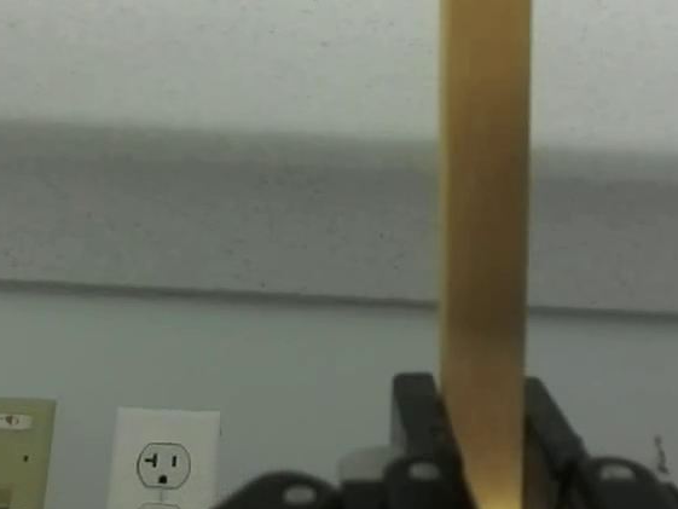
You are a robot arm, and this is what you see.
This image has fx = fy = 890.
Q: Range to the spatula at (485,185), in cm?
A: 13.3cm
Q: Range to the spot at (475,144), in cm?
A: 13.1cm
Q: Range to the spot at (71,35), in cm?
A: 50.0cm
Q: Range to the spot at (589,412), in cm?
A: 61.4cm
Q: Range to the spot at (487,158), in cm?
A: 13.1cm
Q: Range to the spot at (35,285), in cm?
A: 61.1cm
